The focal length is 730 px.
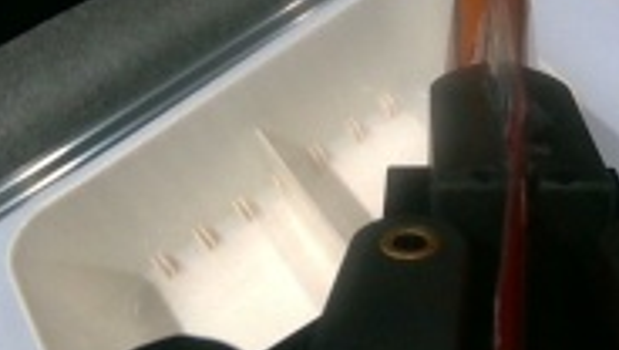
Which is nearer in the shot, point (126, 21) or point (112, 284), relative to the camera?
point (112, 284)

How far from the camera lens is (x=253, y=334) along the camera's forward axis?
38.5 cm

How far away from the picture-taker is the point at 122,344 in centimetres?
38.1

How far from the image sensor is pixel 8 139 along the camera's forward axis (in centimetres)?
142.6

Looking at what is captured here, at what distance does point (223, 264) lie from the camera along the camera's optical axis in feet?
1.341

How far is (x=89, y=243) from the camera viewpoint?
37.2cm

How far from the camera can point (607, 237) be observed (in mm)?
71

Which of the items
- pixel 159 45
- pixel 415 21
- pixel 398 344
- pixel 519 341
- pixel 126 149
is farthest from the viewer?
pixel 159 45

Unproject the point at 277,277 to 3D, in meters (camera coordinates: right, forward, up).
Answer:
(-0.015, 0.397, -0.053)

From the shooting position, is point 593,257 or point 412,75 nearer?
point 593,257

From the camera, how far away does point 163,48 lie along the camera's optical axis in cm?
144.6

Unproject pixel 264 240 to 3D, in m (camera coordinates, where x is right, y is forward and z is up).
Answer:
(-0.023, 0.409, -0.034)

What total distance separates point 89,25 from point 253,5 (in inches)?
13.38

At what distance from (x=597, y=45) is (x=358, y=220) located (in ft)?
0.584

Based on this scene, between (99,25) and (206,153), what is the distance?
1.233 metres

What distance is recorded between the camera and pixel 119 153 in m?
0.347

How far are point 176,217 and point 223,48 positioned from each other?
1.051 meters

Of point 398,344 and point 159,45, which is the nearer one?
point 398,344

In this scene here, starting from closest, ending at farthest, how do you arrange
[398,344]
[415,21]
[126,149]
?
[398,344], [126,149], [415,21]

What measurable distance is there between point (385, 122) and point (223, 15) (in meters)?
1.088

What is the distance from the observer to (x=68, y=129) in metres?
1.404

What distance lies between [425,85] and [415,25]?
1.79 inches

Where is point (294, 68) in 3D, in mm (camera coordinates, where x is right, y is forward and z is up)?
(-7, 366, 53)
